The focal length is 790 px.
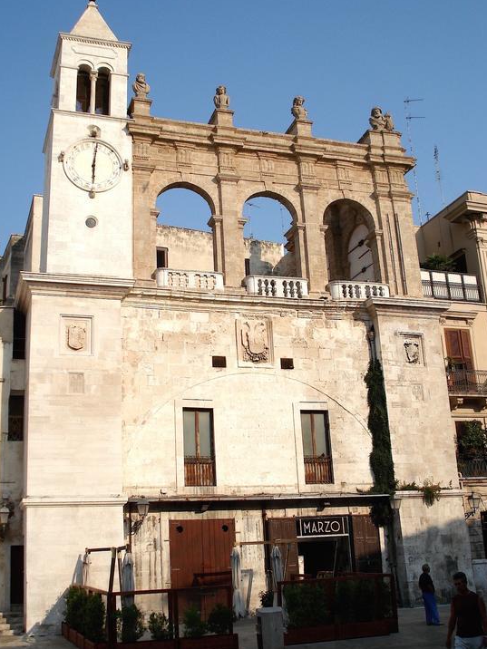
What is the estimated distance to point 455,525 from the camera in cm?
2507

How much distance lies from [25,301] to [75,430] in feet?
14.4

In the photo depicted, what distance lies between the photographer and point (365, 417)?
25.6m

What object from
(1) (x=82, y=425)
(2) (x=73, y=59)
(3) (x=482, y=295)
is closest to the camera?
(1) (x=82, y=425)

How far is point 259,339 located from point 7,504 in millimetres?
9037

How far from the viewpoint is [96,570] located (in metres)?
20.8

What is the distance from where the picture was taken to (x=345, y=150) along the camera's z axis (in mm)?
29427

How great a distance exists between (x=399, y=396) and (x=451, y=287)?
7632 millimetres

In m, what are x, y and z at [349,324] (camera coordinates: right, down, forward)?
(3.56, -0.02, 26.48)

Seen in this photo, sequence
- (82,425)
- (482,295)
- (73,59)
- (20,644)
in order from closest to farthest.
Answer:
1. (20,644)
2. (82,425)
3. (73,59)
4. (482,295)

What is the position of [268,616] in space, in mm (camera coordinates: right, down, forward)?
(485, 5588, 15067)

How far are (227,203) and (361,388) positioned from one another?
7.82 meters

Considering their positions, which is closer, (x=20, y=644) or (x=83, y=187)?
(x=20, y=644)

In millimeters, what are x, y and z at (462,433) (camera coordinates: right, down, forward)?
(8069, 4018, 29013)

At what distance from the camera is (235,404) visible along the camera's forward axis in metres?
24.4

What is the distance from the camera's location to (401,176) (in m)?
30.0

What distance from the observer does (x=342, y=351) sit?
2607cm

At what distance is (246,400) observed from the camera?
2454 centimetres

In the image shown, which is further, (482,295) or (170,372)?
(482,295)

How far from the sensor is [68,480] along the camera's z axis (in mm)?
21394

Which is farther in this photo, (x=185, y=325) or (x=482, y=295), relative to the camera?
(x=482, y=295)

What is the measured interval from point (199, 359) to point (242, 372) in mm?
1435

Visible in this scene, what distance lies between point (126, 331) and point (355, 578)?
10.4 metres
